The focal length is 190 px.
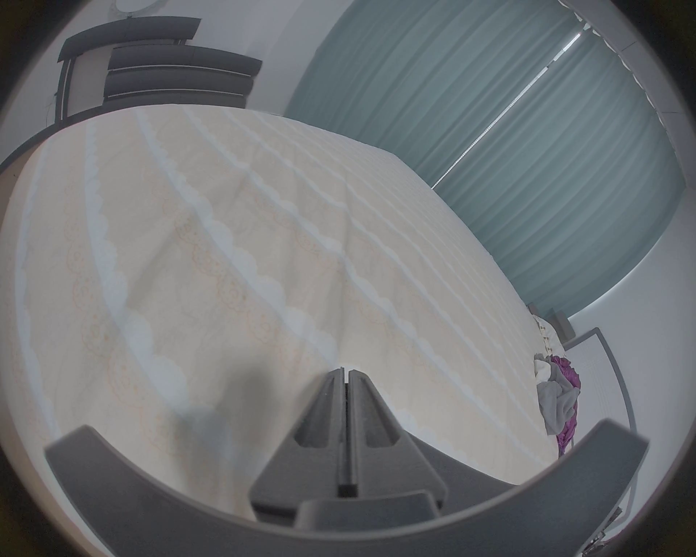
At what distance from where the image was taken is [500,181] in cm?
100.2

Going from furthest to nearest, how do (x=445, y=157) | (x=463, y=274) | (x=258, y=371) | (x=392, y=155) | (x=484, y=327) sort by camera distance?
(x=445, y=157), (x=392, y=155), (x=463, y=274), (x=484, y=327), (x=258, y=371)

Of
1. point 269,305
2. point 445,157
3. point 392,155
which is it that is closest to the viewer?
point 269,305

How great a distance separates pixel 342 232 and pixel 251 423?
17.9 cm

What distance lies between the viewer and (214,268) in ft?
0.338

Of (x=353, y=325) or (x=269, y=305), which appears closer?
(x=269, y=305)

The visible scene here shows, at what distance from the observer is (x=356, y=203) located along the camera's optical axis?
260 mm

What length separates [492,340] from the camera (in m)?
0.281

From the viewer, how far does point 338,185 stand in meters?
0.265

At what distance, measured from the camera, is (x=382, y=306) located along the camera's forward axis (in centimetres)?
17.0

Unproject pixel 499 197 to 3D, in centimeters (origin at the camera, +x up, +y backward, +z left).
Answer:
(58.8, -105.4, -109.4)

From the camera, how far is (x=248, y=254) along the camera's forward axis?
0.123 meters

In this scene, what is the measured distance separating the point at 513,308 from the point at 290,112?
2.358 m

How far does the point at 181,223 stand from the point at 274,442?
0.147m

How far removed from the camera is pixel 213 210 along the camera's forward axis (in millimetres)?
123

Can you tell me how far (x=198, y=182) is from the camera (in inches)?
5.02

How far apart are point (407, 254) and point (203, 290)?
0.238 meters

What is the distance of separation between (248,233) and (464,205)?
1531 millimetres

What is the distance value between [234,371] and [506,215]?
1.663m

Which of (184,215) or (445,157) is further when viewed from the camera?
(445,157)

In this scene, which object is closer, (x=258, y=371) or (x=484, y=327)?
(x=258, y=371)

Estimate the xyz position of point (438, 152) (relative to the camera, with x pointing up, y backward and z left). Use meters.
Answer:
(0.919, -1.131, -0.661)

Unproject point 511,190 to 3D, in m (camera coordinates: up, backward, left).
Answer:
(0.624, -0.985, -1.161)
